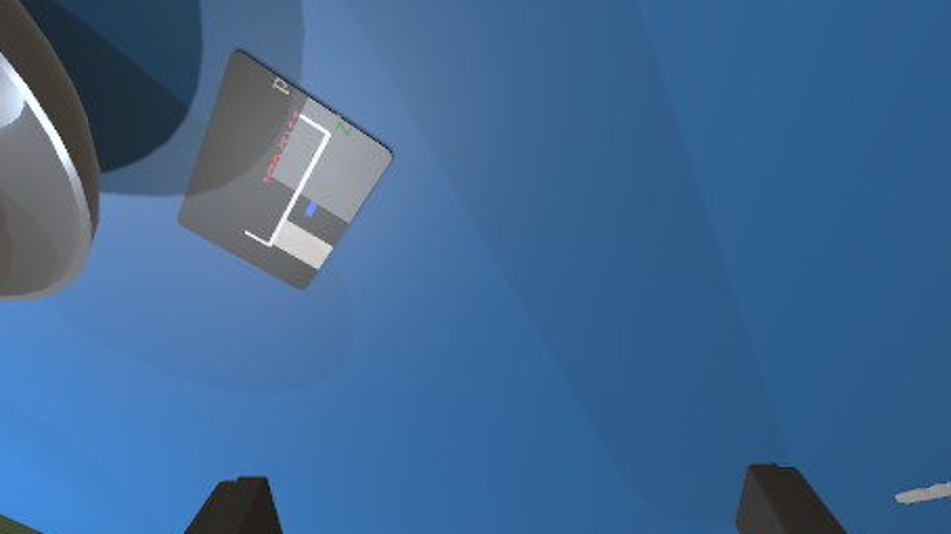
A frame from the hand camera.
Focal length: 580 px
How far sideways must you move the gripper to be aligned with the card? A rough figure will do. Reply in plain English.
The lateral move that lines the hand up with the card is 8 centimetres to the left.
Depth of the card from the viewer? A rough figure will do. Reply in plain English.
The distance from the camera to the card is 20 centimetres.
